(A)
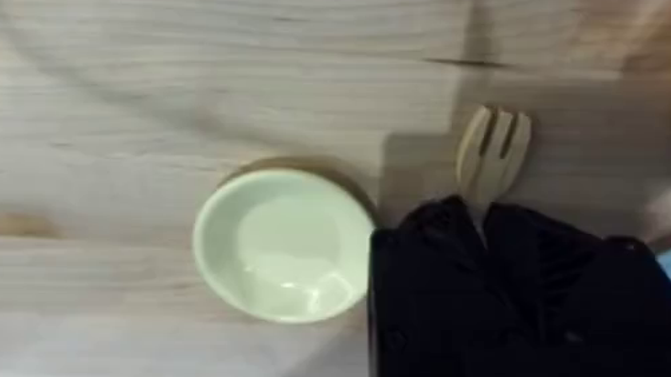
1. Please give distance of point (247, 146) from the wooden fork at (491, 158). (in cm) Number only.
9.9
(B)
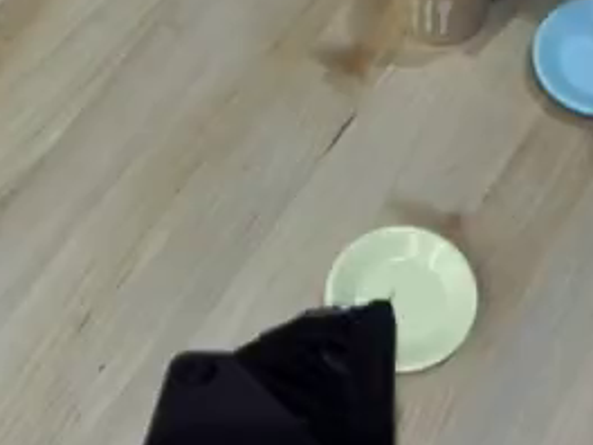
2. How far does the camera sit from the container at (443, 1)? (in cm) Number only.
45.1
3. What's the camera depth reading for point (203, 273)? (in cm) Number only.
45.1
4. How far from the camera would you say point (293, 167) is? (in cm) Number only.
46.9
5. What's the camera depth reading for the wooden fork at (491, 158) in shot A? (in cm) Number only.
19.6
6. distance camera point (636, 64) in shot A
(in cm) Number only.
17.4
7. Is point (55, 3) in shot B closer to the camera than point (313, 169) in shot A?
no
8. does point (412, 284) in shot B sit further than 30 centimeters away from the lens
yes
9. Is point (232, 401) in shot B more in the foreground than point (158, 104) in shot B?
yes
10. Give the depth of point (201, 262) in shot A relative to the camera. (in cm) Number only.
21.5
